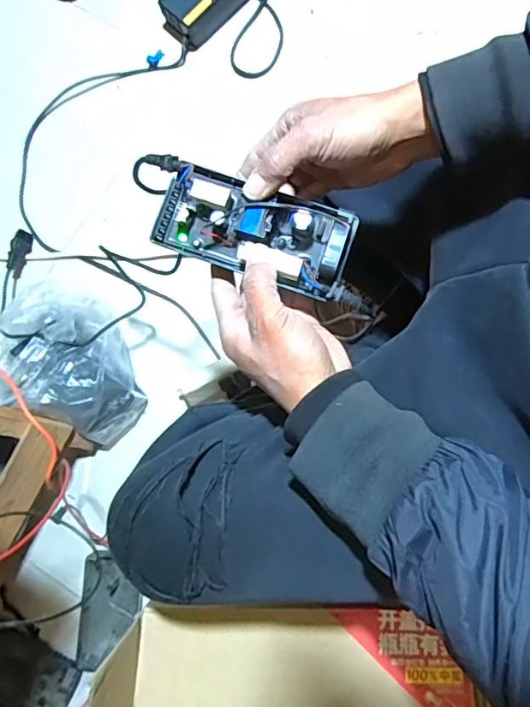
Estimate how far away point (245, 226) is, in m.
0.39
